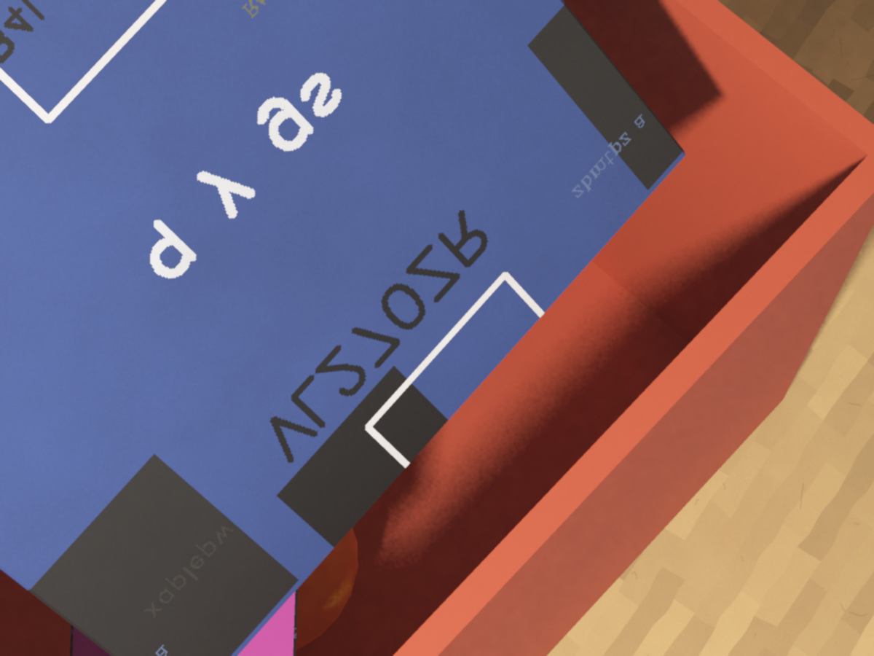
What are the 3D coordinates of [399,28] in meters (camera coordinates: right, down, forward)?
(-0.009, -0.076, 0.527)

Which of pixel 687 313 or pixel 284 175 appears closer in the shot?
pixel 284 175

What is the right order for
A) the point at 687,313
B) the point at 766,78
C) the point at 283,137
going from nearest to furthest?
the point at 283,137 < the point at 766,78 < the point at 687,313

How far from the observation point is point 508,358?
794mm

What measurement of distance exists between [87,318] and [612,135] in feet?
0.501

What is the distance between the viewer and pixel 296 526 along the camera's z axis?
21.89 inches

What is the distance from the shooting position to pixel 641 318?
800 millimetres

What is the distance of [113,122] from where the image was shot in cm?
49.9

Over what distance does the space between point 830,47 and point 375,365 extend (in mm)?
362

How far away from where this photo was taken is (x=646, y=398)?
0.560 m

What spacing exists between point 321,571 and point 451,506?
0.276ft

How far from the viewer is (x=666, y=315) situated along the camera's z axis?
2.599ft

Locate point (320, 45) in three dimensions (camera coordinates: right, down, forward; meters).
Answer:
(-0.029, -0.070, 0.518)

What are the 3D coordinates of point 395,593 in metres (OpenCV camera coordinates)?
(-0.015, 0.097, 0.762)

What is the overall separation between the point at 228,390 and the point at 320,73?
0.084 m

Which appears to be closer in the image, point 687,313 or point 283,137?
point 283,137

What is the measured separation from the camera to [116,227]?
19.98 inches

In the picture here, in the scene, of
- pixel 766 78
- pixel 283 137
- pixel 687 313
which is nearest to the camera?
pixel 283 137

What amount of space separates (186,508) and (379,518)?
0.782ft

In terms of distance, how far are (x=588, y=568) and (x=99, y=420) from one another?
8.13 inches

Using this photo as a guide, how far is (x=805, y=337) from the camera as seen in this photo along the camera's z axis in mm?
703

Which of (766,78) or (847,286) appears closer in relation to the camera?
(766,78)

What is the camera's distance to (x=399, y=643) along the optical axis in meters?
0.756
